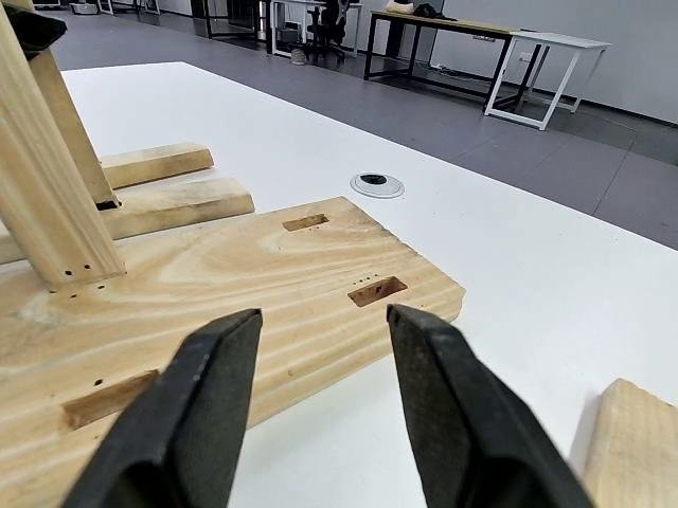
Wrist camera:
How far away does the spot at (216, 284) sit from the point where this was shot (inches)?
7.3 in

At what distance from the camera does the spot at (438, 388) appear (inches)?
2.5 in

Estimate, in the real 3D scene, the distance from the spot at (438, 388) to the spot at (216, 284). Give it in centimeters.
15.0 cm

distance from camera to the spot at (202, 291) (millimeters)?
179 mm

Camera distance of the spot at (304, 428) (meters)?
0.152 m

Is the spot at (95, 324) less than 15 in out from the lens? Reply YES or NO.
YES

